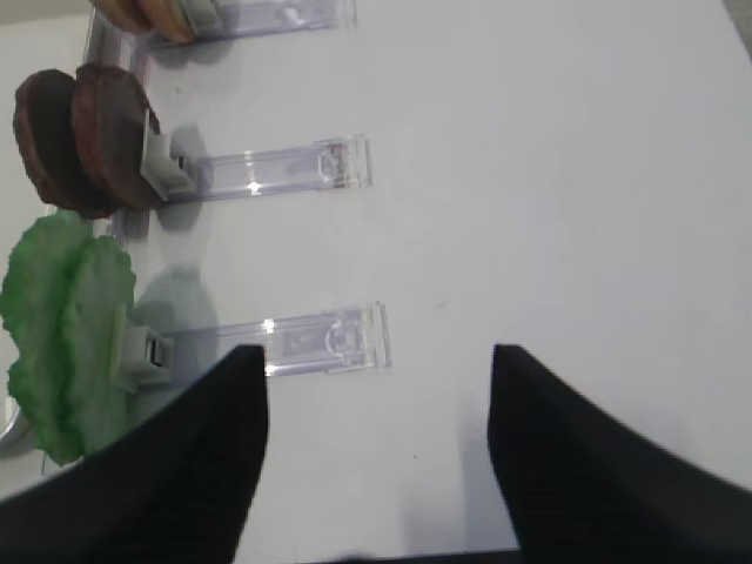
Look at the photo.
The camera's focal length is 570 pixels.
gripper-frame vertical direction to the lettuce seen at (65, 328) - down
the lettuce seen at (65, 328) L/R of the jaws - left
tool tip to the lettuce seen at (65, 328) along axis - 11.3 centimeters
